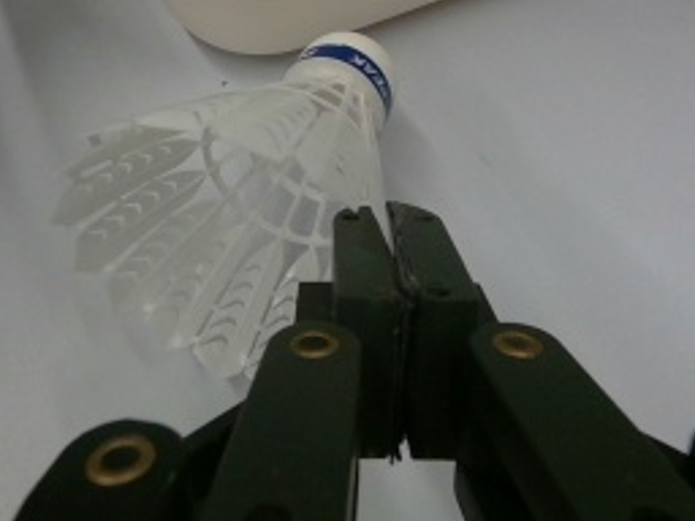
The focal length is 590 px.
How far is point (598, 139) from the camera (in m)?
0.162
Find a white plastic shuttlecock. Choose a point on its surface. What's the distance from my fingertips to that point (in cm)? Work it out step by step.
Where the fingertips would meet: pixel (379, 261), depth ≈ 11.2 cm
White plastic shuttlecock: pixel (213, 188), depth ≈ 12.4 cm
Forward = object depth - fingertip depth = 12.4 - 11.2 = 1.2 cm
Right of the fingertips ≈ -3.4 cm
Down from the fingertips ≈ -1.4 cm
Total distance = √(forward² + right² + down²) = √(1.2² + (-3.4)² + (-1.4)²) = 3.9 cm
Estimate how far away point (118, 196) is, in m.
0.130
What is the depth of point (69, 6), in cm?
19.4
